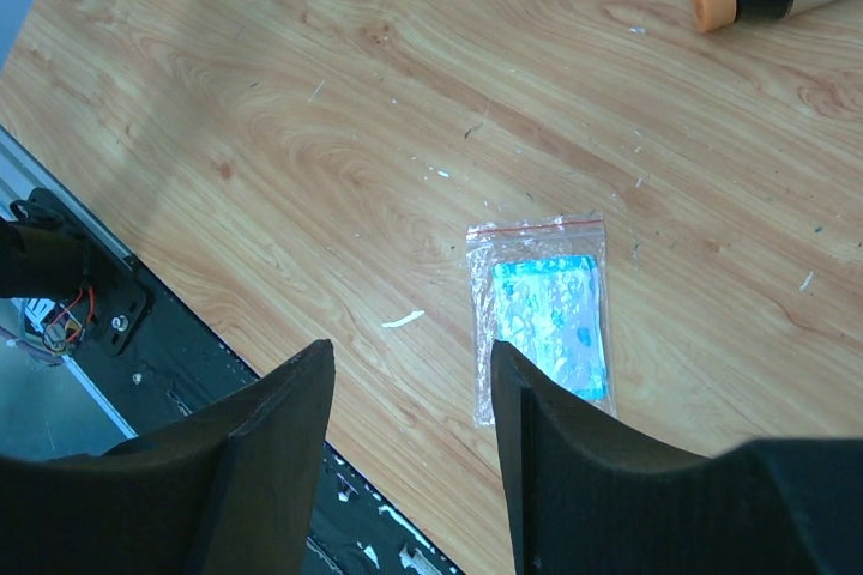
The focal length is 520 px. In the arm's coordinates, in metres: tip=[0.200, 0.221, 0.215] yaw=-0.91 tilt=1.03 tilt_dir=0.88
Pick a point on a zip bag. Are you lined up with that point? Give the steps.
Zip bag: at (542, 314)
Where the gripper would land, going straight down: (531, 350)
Offset right in the picture: about 0.009 m
Offset up in the picture: about 0.022 m
Picture right, in the arm's axes = (cos(yaw), sin(yaw)) = (cos(-0.91), sin(-0.91)) = (0.614, -0.790)
Picture up, in the arm's axes = (-sin(yaw), cos(yaw)) = (0.790, 0.614)
Move = offset right * picture right + offset up * picture up = 0.009 * (0.614, -0.790) + 0.022 * (0.790, 0.614) = (0.023, 0.006) m
New position = tip + move = (0.200, 0.221) + (0.023, 0.006) = (0.223, 0.227) m
Distance to move = sqrt(0.023^2 + 0.006^2) = 0.024 m
Lined up (within 0.02 m)? 0.024 >= 0.02, so no
